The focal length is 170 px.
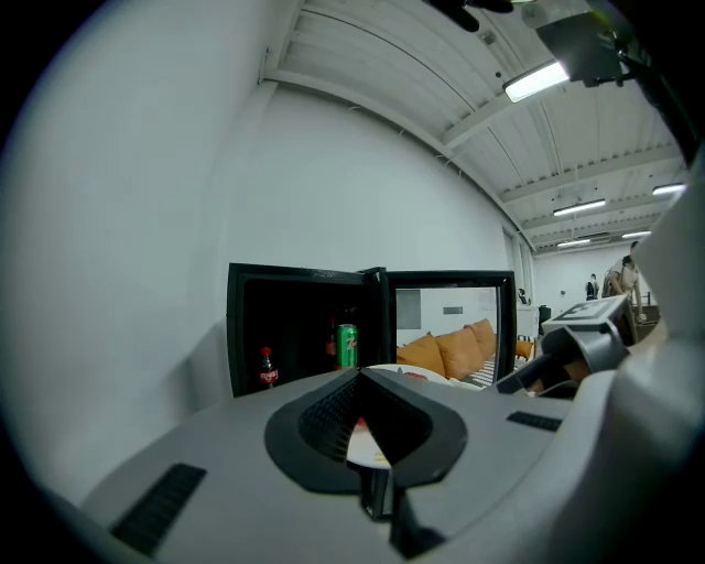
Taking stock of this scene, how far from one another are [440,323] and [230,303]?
0.518 m

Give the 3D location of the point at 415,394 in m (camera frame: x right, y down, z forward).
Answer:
(0.029, 0.052, 0.066)

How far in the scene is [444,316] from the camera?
420mm

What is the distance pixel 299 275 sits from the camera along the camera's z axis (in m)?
0.387

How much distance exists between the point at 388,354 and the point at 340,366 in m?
0.143

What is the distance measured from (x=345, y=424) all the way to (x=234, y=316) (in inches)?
13.32

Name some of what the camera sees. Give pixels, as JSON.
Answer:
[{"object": "plate", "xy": [425, 376]}]

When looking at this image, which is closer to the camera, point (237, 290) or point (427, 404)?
point (427, 404)

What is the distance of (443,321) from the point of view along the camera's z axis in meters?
0.421

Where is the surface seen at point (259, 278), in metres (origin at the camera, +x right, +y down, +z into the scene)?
(-0.210, -0.013, 0.341)

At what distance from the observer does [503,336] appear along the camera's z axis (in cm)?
35.4

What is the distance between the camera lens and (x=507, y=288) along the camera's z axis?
1.160 feet

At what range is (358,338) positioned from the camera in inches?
18.85

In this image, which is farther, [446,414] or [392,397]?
[392,397]

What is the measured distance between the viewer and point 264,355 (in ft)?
1.396

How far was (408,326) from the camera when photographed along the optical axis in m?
0.442

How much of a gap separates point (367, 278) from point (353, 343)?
0.192 metres
